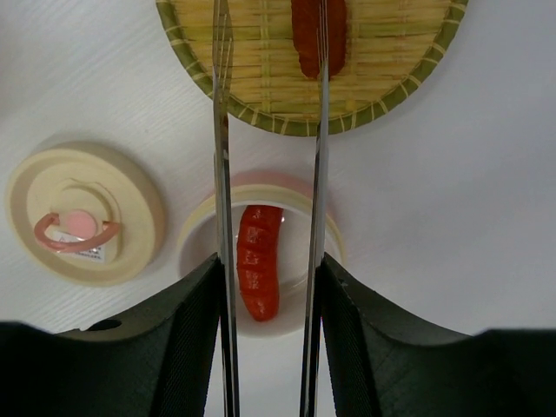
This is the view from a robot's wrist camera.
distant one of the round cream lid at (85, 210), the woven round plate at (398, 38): The round cream lid.
